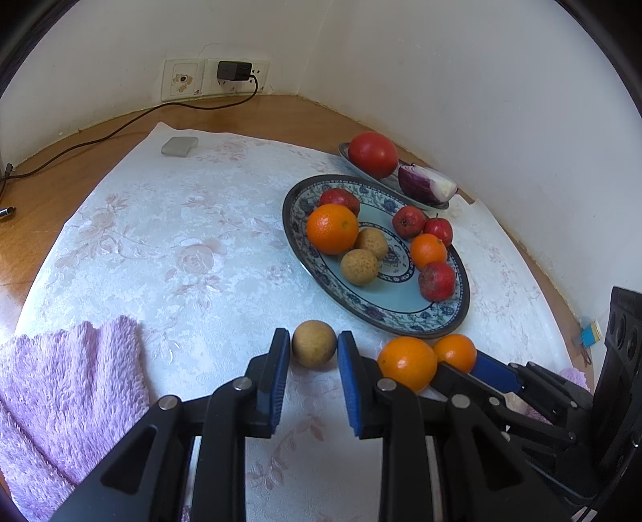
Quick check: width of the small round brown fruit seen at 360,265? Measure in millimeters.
24 millimeters
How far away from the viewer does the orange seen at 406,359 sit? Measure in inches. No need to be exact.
4 inches
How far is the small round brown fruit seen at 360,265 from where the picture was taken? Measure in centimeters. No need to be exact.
15 centimeters
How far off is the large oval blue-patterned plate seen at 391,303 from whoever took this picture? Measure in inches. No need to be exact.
6 inches
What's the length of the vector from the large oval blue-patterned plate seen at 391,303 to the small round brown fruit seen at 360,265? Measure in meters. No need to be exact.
0.04 meters
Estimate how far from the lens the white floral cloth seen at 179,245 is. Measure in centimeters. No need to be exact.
15 centimeters
